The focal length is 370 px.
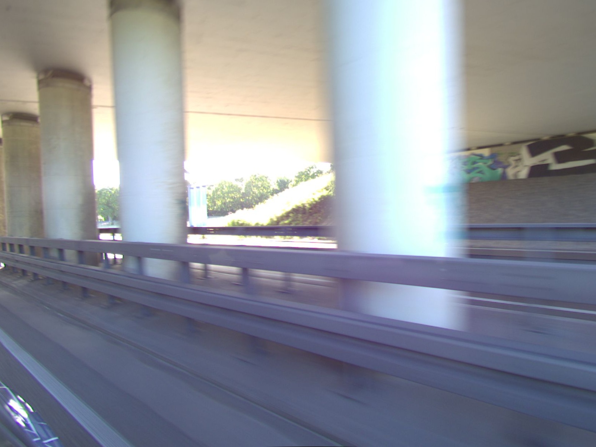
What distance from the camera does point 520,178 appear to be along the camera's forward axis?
889 inches

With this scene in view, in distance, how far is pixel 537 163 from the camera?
22.7 metres

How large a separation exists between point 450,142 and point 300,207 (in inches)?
539

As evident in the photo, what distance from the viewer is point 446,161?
26.7m

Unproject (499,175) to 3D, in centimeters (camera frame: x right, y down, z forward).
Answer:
(1347, -314, 2424)

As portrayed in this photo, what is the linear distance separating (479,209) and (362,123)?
2126cm

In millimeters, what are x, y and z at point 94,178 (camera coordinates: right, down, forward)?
(-5900, -1257, 11078)

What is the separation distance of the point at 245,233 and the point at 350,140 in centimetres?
469

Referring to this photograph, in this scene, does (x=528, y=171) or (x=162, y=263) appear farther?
(x=528, y=171)

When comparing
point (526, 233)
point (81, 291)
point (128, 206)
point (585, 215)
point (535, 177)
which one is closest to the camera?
point (585, 215)

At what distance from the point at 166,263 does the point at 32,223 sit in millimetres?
10508

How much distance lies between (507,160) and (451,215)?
573cm

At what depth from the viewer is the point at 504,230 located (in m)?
19.4

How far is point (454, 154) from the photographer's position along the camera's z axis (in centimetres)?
2630

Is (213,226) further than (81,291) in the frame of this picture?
No

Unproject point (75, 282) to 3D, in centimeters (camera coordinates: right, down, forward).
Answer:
(-530, 136, 912)

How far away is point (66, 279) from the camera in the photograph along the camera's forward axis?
983 cm

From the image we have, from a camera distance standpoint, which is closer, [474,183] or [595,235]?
[595,235]

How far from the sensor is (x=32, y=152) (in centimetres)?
1433

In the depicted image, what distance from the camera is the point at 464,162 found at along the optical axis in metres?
25.8

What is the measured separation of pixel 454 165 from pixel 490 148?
105 inches

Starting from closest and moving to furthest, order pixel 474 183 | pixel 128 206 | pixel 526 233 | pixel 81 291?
1. pixel 128 206
2. pixel 81 291
3. pixel 526 233
4. pixel 474 183

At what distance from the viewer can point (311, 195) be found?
32915 mm
